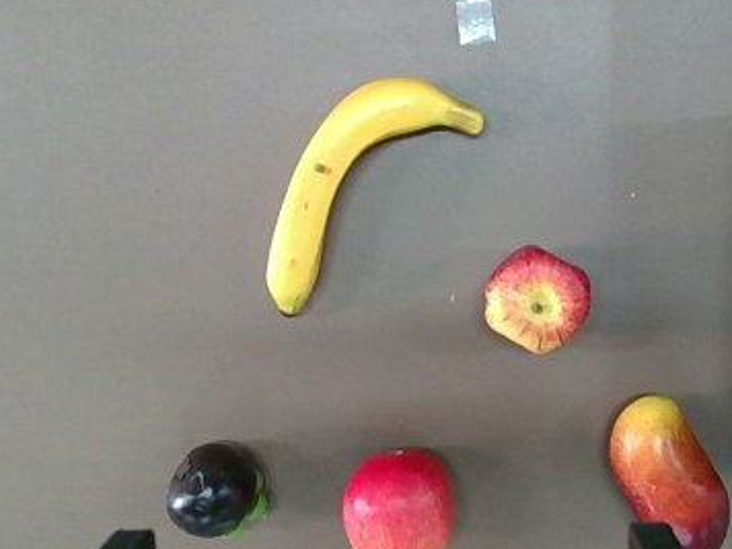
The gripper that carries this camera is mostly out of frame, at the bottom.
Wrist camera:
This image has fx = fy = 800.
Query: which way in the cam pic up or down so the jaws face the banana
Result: Needs to go up.
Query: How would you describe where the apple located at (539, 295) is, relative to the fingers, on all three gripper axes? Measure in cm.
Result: The apple located at (539, 295) is 6.7cm to the right, 0.0cm up and 33.8cm forward.
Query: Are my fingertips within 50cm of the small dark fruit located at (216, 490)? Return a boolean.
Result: true
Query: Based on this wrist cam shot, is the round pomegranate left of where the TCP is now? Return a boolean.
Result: true
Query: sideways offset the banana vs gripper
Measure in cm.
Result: 3.1cm to the left or so.
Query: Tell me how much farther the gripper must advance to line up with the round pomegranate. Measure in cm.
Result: 34.0cm forward.
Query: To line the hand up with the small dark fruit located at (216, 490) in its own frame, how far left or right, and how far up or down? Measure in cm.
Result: The alignment correction needed for the small dark fruit located at (216, 490) in the gripper's own frame is 14.6cm to the left and 13.5cm down.
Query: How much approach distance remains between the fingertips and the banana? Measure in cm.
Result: 36.4cm more.
